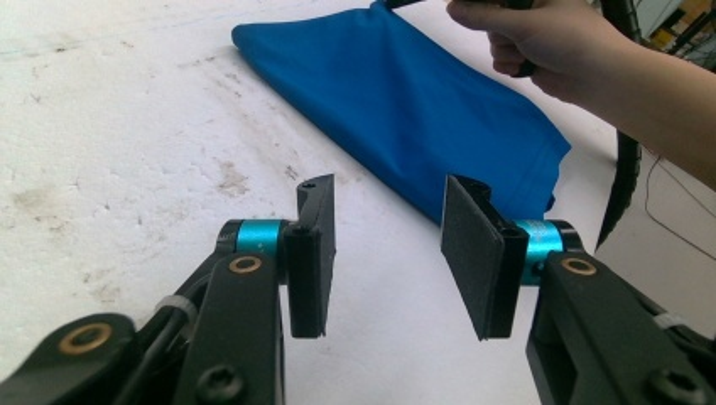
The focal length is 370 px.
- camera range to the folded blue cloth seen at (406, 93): 273 mm
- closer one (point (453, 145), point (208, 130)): point (208, 130)
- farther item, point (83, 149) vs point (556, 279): point (83, 149)
